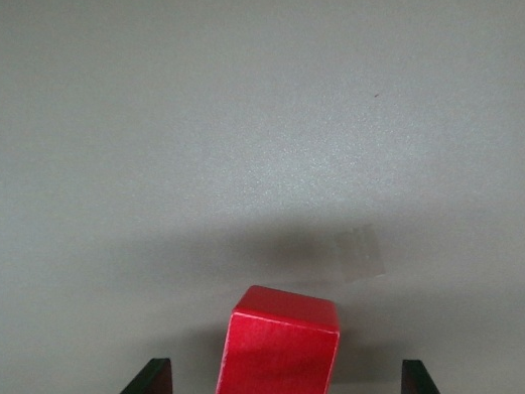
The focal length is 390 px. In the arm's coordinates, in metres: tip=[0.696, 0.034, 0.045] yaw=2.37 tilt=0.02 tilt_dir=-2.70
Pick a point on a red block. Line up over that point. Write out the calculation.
Red block: pixel (281, 345)
Spot straight below the gripper: (288, 362)
Error right in the image ~ -0.003 m
Error up in the image ~ 0.007 m
Image right, in the arm's axes = (cos(yaw), sin(yaw)) = (cos(2.37), sin(2.37)) = (-0.717, 0.697)
Image up, in the arm's axes = (-sin(yaw), cos(yaw)) = (-0.697, -0.717)
Move = error right * image right + error up * image up = -0.003 * (-0.717, 0.697) + 0.007 * (-0.697, -0.717) = (-0.003, -0.007) m
Goal = tip + move = (0.696, 0.034) + (-0.003, -0.007) = (0.693, 0.027) m
Distance to move = sqrt((-0.003)**2 + (-0.007)**2) = 0.008 m
Lined up before the move (within 0.02 m)? 0.008 < 0.02, so yes
